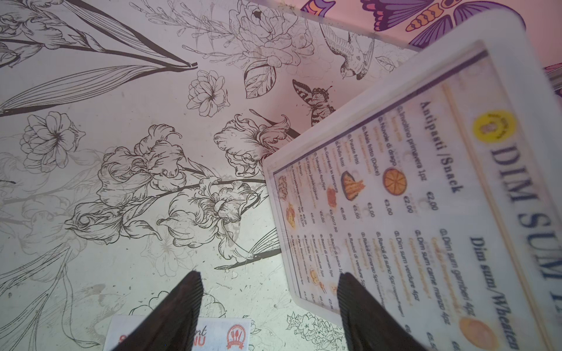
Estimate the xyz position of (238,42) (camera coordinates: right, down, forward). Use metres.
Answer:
(-0.049, -0.183, 0.297)

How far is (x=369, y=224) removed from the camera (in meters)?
0.14

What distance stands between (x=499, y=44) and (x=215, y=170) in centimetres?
24.2

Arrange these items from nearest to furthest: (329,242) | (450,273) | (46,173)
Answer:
1. (450,273)
2. (329,242)
3. (46,173)

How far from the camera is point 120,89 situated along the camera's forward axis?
0.24 metres

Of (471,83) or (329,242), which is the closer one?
(471,83)

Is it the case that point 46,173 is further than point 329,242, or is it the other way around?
point 46,173

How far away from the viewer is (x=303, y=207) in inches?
7.94

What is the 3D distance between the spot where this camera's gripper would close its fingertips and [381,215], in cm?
8.8

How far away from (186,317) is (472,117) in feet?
0.50

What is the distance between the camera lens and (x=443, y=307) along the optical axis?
0.358 feet

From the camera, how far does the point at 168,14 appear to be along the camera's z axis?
0.28 m

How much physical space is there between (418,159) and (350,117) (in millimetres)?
53

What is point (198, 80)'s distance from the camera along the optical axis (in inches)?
10.63

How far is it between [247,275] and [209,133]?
17.2cm

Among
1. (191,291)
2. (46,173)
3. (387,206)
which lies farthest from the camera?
(46,173)

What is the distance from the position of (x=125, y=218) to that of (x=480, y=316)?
11.41 inches

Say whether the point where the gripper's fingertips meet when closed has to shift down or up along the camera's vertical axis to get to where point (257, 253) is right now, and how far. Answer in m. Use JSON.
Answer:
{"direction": "down", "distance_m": 0.043}

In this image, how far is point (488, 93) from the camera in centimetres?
8.8

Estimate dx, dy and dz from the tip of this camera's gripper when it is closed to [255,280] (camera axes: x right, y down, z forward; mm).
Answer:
(-19, 71, 140)

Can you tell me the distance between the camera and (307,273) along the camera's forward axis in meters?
0.21

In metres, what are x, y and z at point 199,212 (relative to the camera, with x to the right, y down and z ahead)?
(-0.086, 0.045, 0.236)

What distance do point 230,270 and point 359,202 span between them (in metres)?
0.17

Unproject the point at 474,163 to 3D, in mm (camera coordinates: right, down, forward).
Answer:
(97, -4, 94)

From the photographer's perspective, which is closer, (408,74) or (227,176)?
(408,74)

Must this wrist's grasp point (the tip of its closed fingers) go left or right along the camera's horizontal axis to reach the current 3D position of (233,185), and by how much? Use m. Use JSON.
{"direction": "left", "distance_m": 0.049}

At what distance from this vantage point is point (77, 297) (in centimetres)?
19.3
